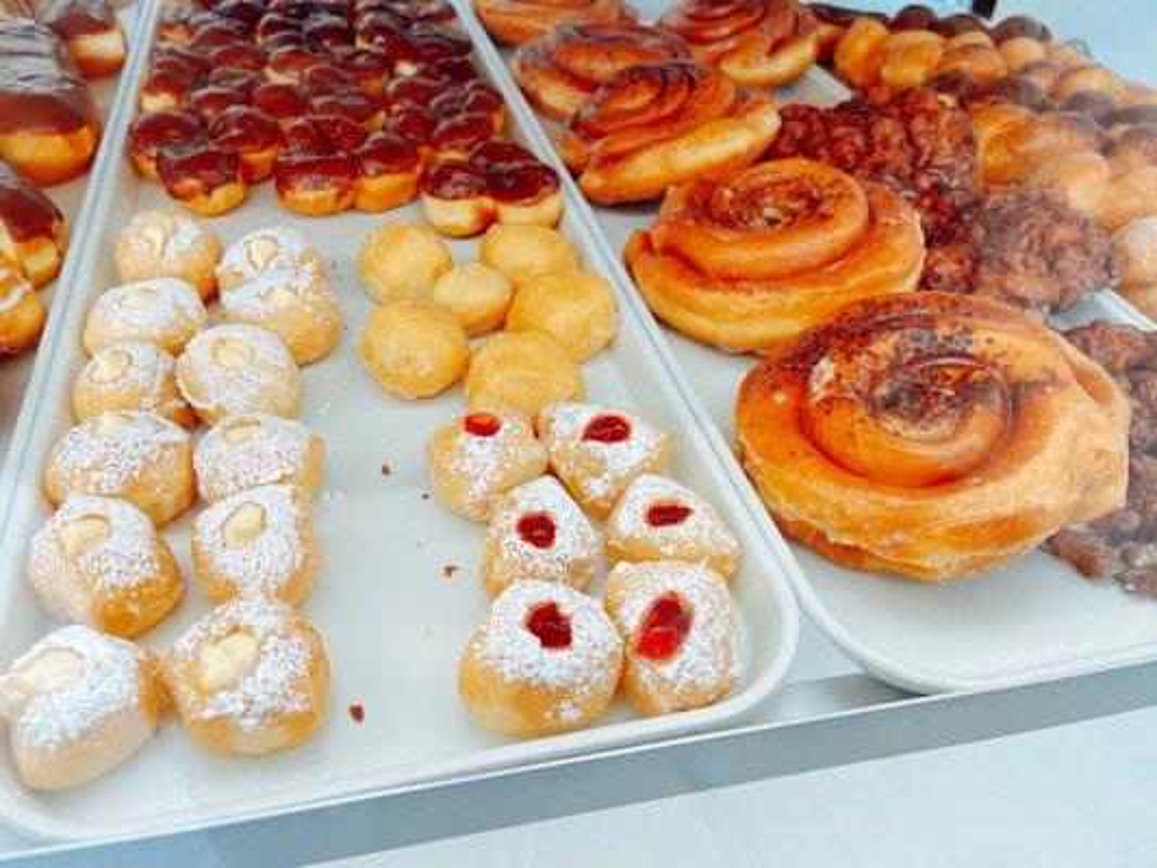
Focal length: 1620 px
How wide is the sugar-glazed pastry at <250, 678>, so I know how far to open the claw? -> 0.051 m
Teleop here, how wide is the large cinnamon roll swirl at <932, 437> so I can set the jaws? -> 0.135 m
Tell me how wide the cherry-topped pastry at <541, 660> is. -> 0.052 m
